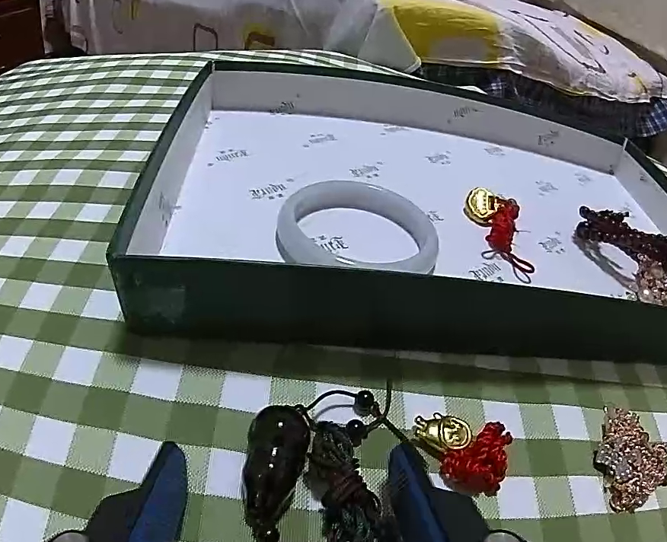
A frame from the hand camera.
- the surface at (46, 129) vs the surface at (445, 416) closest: The surface at (445, 416)
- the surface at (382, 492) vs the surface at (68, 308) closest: The surface at (382, 492)
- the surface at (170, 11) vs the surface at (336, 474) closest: The surface at (336, 474)
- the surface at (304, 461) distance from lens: 4.6 inches
